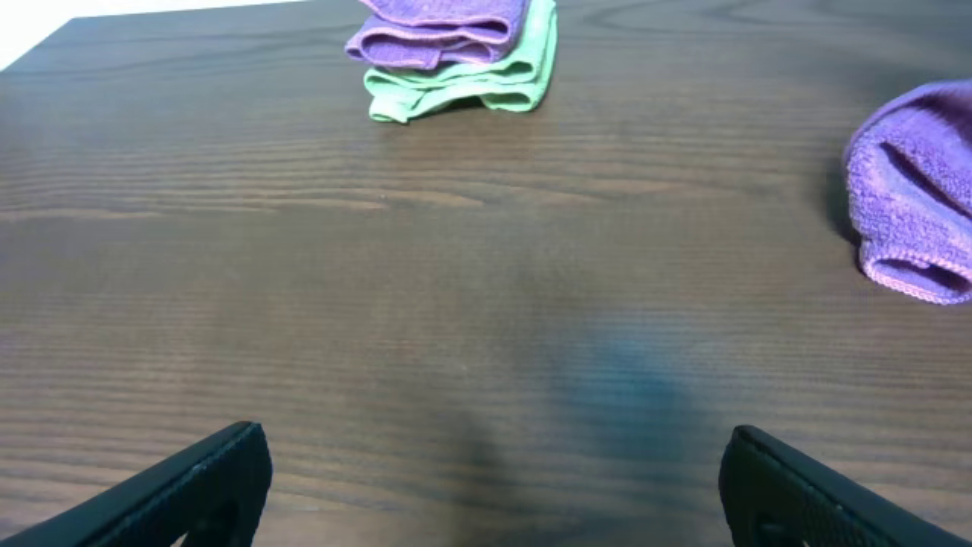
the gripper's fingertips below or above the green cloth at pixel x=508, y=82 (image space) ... below
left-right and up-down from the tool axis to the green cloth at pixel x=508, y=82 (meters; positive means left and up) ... [-0.014, 0.040]
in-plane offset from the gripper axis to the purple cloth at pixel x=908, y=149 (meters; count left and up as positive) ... [-0.206, 0.022]
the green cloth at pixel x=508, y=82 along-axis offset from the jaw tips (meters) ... 0.315
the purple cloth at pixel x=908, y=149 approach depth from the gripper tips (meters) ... 0.172
